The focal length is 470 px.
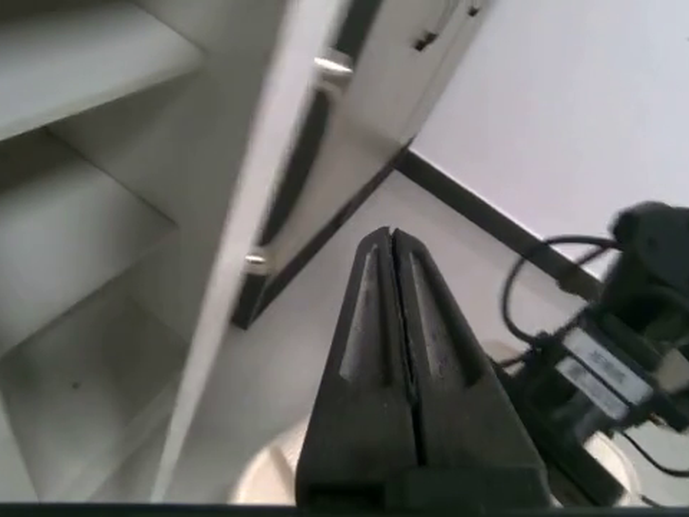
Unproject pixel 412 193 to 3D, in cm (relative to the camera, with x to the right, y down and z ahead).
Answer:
(20.0, -19.3, 139.4)

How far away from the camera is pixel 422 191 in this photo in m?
1.399

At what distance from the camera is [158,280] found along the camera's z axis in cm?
44.8

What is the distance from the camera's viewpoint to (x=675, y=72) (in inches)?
40.20

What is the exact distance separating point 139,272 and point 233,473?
0.574m

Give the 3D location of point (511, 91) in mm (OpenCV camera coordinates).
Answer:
(394, -395, 1104)

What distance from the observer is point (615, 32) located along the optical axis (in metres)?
0.969

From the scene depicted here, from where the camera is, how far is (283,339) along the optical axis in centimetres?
108.5

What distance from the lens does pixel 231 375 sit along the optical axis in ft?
3.250

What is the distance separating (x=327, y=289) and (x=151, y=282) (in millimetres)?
804

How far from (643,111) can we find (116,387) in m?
1.209

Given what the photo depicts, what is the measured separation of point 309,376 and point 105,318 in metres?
0.685

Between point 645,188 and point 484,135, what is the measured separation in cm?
44.0

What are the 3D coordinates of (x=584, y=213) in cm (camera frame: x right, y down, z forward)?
(61.5, -11.6, 119.2)

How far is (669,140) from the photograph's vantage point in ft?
3.637

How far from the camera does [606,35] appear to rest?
38.21 inches

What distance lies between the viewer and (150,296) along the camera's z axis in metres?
0.445

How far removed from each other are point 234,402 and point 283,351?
165 mm
